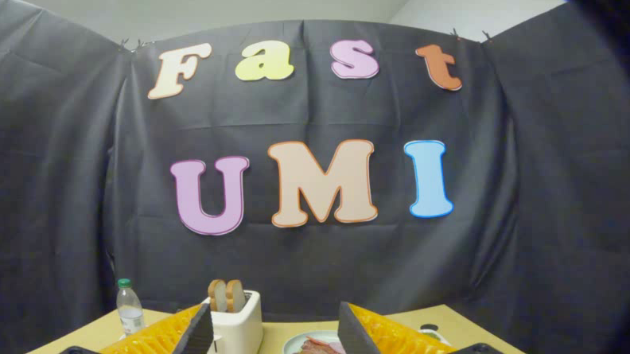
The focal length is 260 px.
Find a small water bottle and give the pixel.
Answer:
[130,309]

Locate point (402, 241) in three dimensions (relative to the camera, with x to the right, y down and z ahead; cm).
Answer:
(30.3, 24.2, 83.1)

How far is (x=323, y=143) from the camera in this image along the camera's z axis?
0.896 metres

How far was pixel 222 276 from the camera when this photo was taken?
30.98 inches

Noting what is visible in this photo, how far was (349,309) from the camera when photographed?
123mm

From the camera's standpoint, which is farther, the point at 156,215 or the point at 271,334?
the point at 156,215

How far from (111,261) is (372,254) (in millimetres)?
1019

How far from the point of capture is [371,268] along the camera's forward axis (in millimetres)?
811

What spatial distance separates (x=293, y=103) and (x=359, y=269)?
27.82 inches

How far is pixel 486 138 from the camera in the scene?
0.876 meters

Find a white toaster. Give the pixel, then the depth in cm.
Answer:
(233, 337), 39.3 cm

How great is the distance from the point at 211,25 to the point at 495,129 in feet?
5.494

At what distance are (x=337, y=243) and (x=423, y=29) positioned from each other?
1.212 metres

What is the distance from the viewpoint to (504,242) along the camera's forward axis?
77.6 cm

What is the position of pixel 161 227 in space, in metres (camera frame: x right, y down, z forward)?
(-0.556, 0.202, 0.810)

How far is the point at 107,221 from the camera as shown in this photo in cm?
78.8

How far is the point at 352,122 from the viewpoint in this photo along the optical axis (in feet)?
2.987

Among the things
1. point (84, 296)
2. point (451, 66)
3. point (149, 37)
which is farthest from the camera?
point (149, 37)
